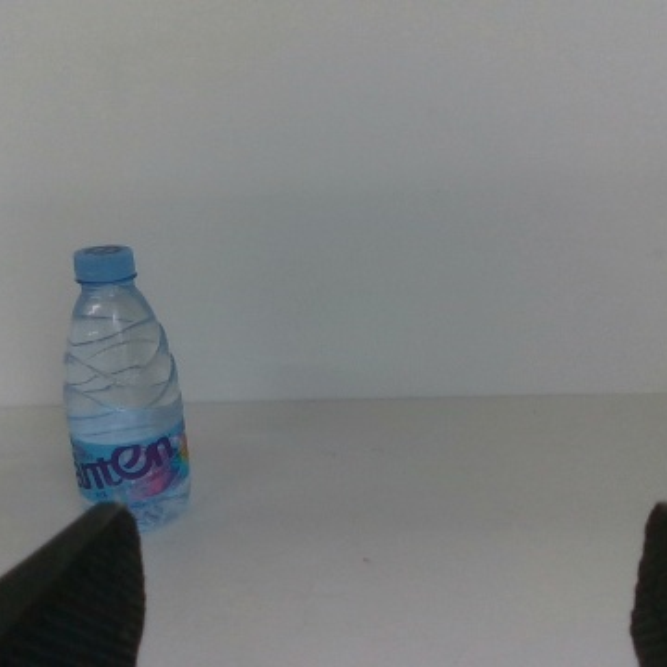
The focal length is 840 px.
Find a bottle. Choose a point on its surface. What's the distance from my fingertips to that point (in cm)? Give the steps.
Where the fingertips would meet: pixel (395, 555), depth ≈ 11.9 cm
Bottle: pixel (123, 401), depth ≈ 46.7 cm
Forward = object depth − fingertip depth = 46.7 − 11.9 = 34.8 cm
Right of the fingertips ≈ -13.2 cm
Down from the fingertips ≈ 0.7 cm
Distance = √(forward² + right² + down²) = √(34.8² + (-13.2)² + 0.7²) = 37.2 cm
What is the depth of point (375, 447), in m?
0.586
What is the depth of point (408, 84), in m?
0.580
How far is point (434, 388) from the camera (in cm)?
66.2
